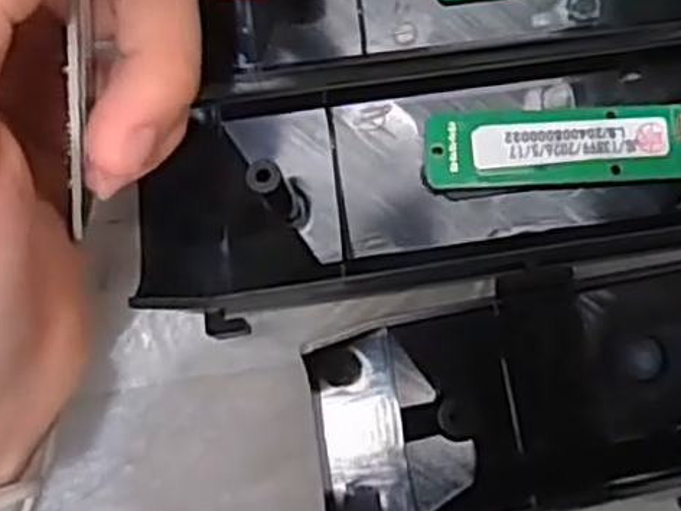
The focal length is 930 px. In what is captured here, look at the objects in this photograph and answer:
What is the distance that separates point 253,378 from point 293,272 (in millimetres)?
29

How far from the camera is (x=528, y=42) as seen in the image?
0.785 feet

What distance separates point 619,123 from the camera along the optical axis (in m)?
0.228

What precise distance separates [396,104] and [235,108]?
40 millimetres

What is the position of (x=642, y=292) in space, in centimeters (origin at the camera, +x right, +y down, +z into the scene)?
(7.9, 1.0, 23.9)

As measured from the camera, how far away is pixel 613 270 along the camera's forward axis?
0.239 meters

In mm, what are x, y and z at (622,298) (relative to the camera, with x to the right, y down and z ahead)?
(73, 11, 239)

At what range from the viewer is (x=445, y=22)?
0.240 metres

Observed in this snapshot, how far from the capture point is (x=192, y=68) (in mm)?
184

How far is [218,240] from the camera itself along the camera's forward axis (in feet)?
0.784

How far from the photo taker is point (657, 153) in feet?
0.745

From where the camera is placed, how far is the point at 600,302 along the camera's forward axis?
0.240m

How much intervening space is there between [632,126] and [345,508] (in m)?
0.116

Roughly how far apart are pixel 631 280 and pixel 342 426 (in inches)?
3.21

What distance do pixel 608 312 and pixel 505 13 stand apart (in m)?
0.083

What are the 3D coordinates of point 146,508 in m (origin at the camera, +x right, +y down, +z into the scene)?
(-0.046, 0.061, 0.256)

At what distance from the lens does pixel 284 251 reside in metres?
0.244

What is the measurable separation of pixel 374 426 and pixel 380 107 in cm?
8.0

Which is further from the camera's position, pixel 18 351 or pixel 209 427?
pixel 209 427
